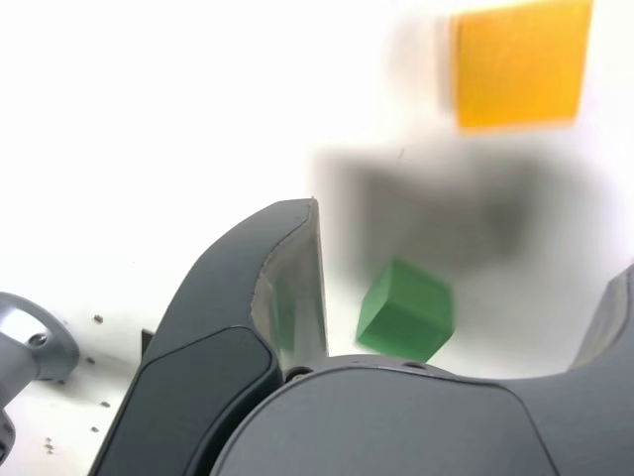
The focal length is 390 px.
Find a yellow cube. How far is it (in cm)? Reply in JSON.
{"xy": [520, 64], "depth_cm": 13.2}
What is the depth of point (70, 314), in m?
0.34
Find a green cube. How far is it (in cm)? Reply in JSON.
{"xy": [406, 310], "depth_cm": 20.2}
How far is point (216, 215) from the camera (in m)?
0.24
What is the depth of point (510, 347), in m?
0.25
